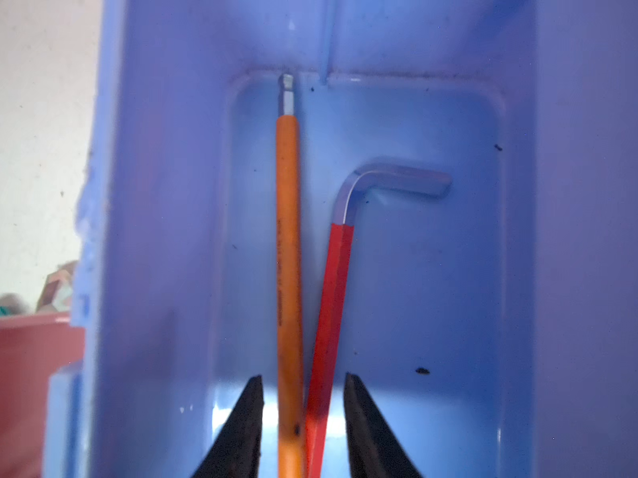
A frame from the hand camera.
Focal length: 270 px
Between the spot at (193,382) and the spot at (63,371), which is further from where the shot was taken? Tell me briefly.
the spot at (193,382)
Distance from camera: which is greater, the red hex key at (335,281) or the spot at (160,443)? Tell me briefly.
The red hex key at (335,281).
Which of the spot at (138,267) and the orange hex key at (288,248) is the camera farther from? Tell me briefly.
The orange hex key at (288,248) is the farther one.
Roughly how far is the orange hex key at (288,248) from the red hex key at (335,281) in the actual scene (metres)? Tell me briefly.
Estimated: 0.026 m.
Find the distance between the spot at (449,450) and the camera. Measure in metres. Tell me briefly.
About 0.130 m from the camera.
